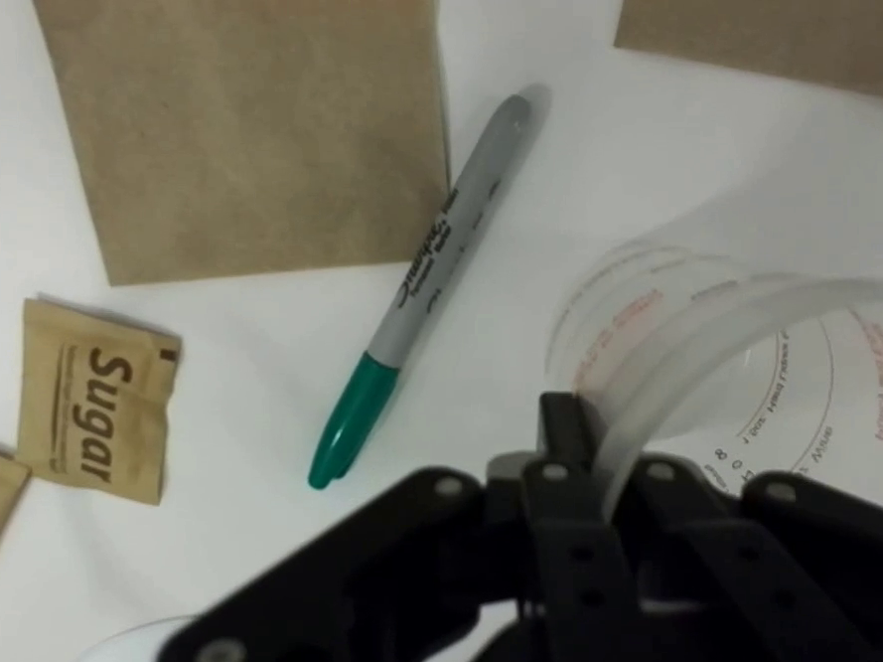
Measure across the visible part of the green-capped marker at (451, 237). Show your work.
True size ≈ 13.7 cm
Edge pixels: (315, 489), (529, 94)
Size in pixels = √((529 - 315)² + (489 - 94)²) = 449 px
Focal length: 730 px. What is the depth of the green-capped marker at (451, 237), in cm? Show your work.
Distance = focal length · true size / size in pixels = 730 · 13.7 / 449 = 22.3 cm
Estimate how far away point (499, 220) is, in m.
0.22
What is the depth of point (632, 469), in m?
0.13
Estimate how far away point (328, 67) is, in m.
0.20
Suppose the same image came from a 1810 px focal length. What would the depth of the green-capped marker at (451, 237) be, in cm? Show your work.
Distance = focal length · true size / size in pixels = 1810 · 13.7 / 449 = 55.2 cm
